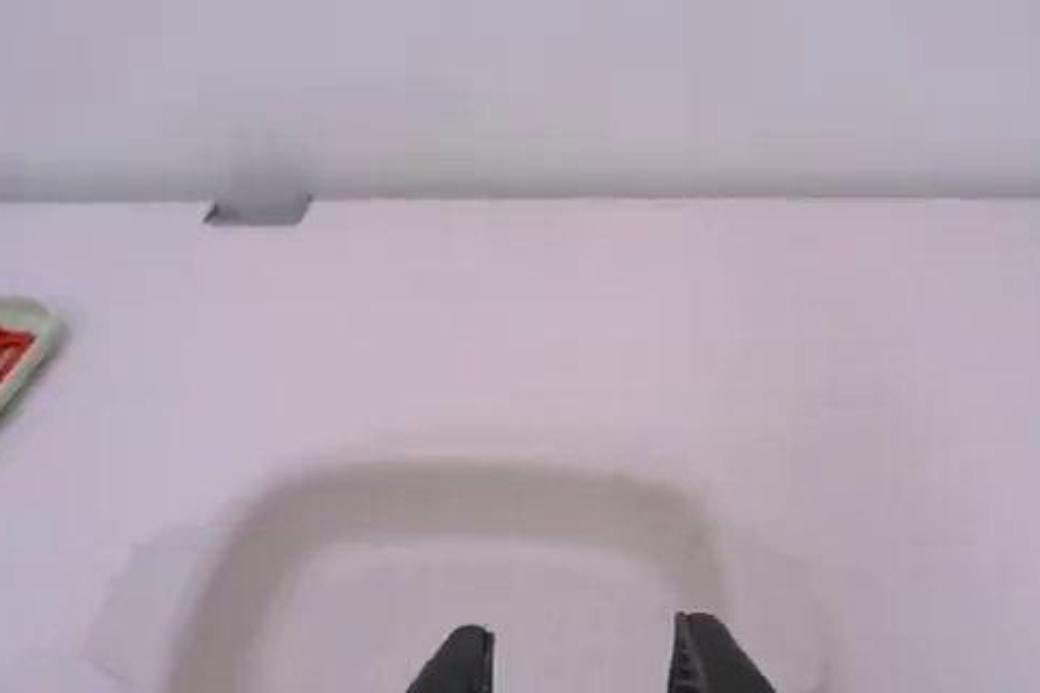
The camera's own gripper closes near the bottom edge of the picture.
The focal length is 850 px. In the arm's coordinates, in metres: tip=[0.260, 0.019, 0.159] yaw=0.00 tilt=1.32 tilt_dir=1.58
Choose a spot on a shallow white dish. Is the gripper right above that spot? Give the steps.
Shallow white dish: pixel (458, 583)
Where the gripper would land: below the image
Offset right in the image ≈ -0.055 m
Offset up in the image ≈ 0.148 m
Image right, in the arm's axes = (cos(yaw), sin(yaw)) = (cos(0.00), sin(0.00)) = (1.000, 0.000)
Image up, in the arm's axes = (-sin(yaw), cos(yaw)) = (0.000, 1.000)
Move = offset right × image right + offset up × image up = -0.055 × (1.000, 0.000) + 0.148 × (0.000, 1.000) = (-0.055, 0.148) m
New position = tip + move = (0.260, 0.019) + (-0.055, 0.148) = (0.205, 0.167) m
Length of the move = √((-0.055)² + 0.148²) = 0.158 m
Lined up (within 0.02 m)? 0.158 ≥ 0.02, so no
